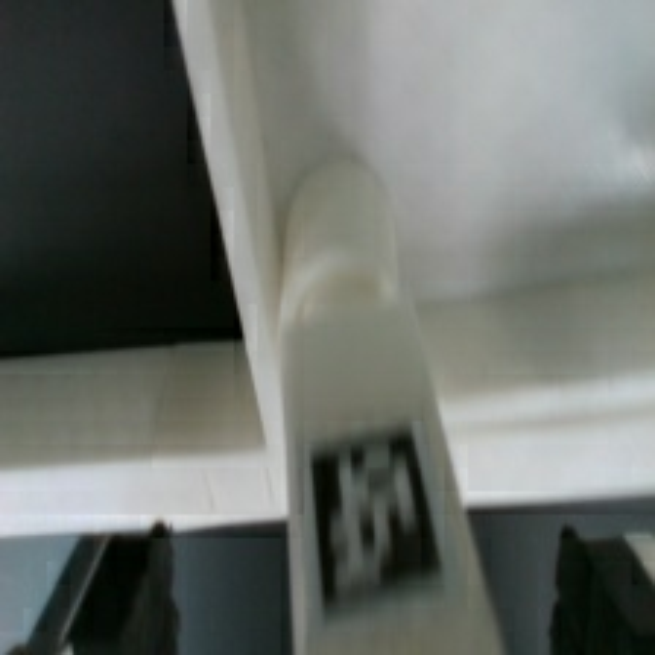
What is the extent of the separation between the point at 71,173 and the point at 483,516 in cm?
17.0

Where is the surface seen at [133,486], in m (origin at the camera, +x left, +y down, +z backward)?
(0.063, 0.029, -0.146)

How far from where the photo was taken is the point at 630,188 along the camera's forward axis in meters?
0.13

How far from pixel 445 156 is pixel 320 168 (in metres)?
0.04

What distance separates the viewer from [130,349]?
162mm

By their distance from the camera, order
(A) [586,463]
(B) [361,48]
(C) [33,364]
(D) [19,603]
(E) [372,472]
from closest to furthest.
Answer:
(E) [372,472], (B) [361,48], (A) [586,463], (C) [33,364], (D) [19,603]

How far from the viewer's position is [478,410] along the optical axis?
0.431ft

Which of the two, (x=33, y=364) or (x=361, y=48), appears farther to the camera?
(x=33, y=364)

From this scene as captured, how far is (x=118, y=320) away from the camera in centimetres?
15.6

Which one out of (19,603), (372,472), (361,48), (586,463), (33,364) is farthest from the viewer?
(19,603)

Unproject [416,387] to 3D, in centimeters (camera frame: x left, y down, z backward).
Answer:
(-1.8, 0.8, -9.6)

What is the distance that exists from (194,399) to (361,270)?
0.07 metres

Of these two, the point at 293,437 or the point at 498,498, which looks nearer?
the point at 293,437

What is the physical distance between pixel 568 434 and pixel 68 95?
0.486ft

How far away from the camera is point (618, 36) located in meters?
0.11

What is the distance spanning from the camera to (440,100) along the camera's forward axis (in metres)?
0.12

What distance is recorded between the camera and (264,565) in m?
0.22

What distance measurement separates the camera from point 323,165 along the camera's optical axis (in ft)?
0.41

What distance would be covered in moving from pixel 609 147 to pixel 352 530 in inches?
3.75

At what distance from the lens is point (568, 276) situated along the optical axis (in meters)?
0.14

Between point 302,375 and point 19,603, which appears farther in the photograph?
point 19,603

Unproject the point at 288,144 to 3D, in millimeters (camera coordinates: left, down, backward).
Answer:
(12, -27, -126)

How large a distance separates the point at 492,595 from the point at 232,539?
4.93 inches
